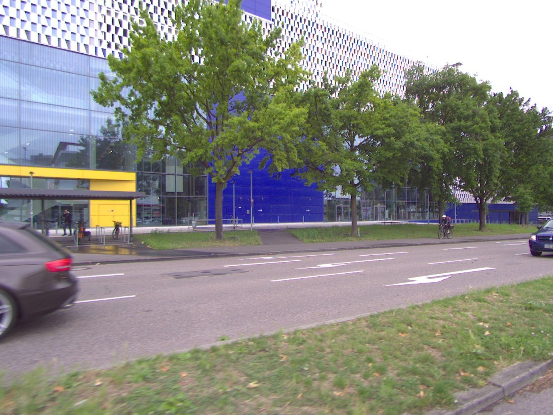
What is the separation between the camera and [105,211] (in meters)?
31.7

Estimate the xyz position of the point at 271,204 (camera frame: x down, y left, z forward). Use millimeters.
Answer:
(-287, 580, 41700)

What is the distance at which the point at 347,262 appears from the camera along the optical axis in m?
10.9

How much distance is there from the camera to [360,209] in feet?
167

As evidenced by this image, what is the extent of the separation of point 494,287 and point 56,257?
22.4 ft

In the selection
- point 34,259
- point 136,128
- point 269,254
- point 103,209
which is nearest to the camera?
point 34,259

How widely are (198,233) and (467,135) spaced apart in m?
22.7

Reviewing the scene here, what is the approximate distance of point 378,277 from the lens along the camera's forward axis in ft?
26.1

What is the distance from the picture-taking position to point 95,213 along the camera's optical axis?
31.4m

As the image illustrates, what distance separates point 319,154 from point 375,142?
8083 mm

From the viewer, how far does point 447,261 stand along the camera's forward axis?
10963 mm

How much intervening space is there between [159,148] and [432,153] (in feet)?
66.2

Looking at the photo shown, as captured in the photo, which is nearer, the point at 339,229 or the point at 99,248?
the point at 99,248

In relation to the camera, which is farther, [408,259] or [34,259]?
[408,259]

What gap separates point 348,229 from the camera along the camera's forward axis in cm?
2971

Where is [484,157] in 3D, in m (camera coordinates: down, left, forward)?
(-3.97, -17.12, 28.40)

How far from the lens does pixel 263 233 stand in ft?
77.9

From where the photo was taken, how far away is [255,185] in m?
40.5

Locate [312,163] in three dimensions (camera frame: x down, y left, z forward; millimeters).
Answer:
(-3379, -2927, 27347)

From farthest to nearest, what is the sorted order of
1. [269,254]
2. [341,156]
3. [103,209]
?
1. [103,209]
2. [341,156]
3. [269,254]

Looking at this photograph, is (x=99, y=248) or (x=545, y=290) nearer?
(x=99, y=248)

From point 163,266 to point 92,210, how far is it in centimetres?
2502

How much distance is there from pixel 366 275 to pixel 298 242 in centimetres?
1084
